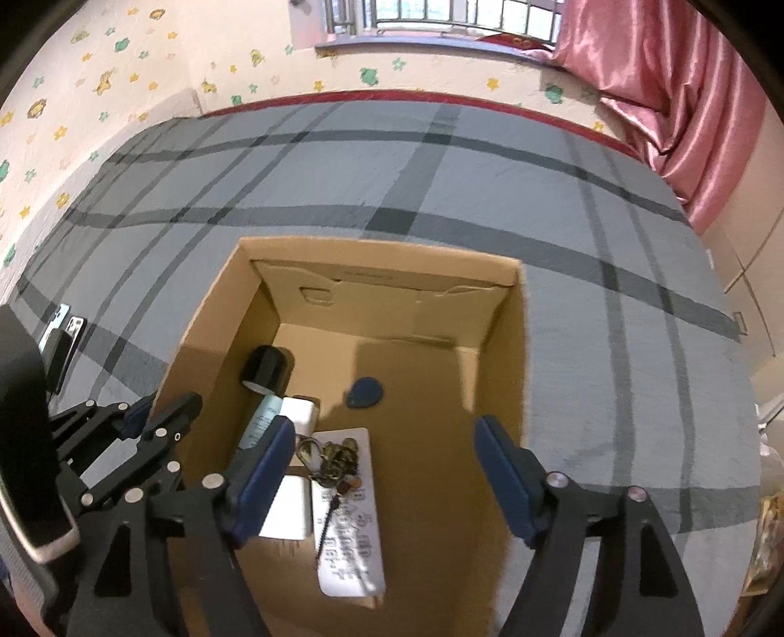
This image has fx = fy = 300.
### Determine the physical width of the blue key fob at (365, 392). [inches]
The true width of the blue key fob at (365, 392) is 1.3 in.

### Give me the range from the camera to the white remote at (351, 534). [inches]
The camera sees the white remote at (351, 534) at a depth of 7.1 in.

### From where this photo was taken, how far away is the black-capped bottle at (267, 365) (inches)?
Seen from the camera, the black-capped bottle at (267, 365) lies at a depth of 9.7 in.

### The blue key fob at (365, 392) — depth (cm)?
Along the camera's viewing axis, the blue key fob at (365, 392) is 25.8 cm out.

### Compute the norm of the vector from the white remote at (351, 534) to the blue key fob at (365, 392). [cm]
A string stretched from the white remote at (351, 534) to the blue key fob at (365, 392) would measure 12.1 cm.

